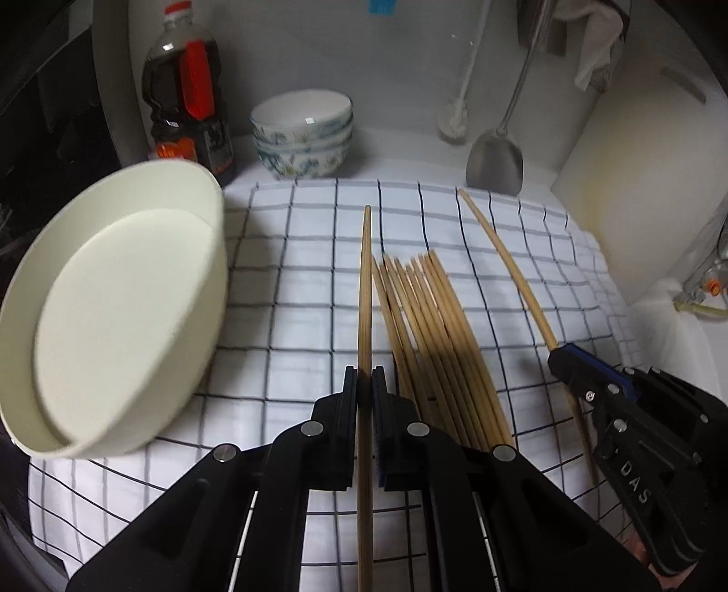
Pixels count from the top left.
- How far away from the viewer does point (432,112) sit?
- approx. 32.6 centimeters
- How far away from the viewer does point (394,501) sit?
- approx. 15.0 centimeters
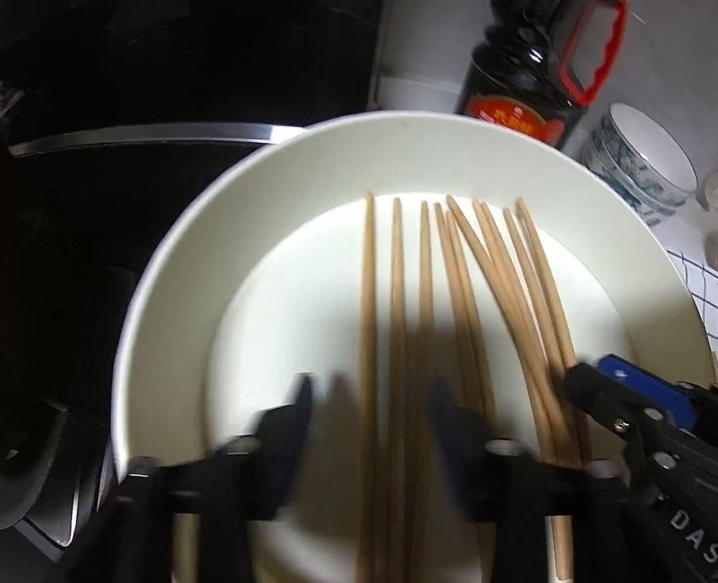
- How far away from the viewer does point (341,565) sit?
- approx. 11.0 centimeters
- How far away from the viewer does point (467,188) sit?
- approx. 20.5 centimeters
